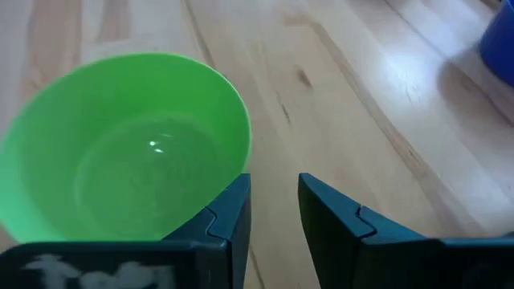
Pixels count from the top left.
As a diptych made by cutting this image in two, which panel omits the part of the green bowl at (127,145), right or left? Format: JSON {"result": "right"}
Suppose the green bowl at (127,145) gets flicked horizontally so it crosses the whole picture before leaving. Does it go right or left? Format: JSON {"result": "right"}
